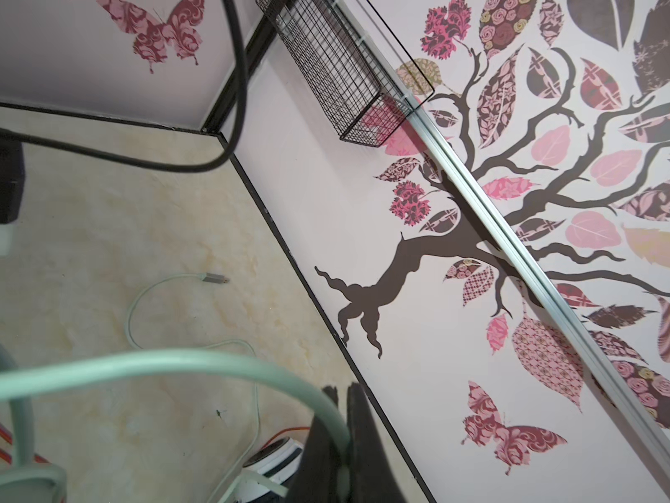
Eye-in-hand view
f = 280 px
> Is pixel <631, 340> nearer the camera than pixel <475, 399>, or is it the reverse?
Pixel <631, 340>.
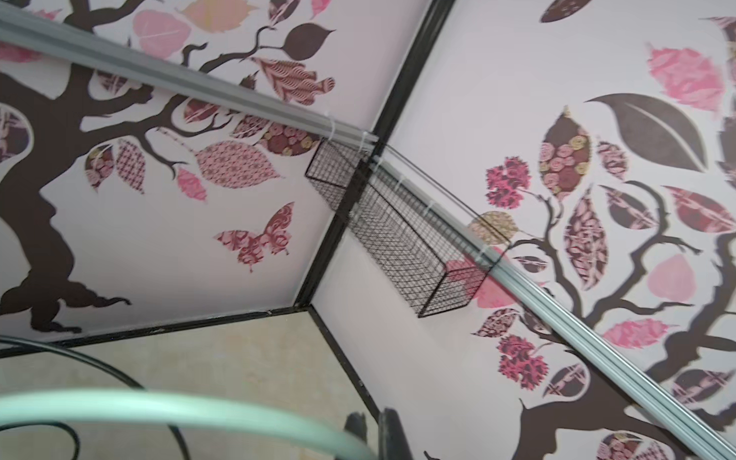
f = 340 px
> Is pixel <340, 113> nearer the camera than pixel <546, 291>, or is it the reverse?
Pixel <546, 291>.
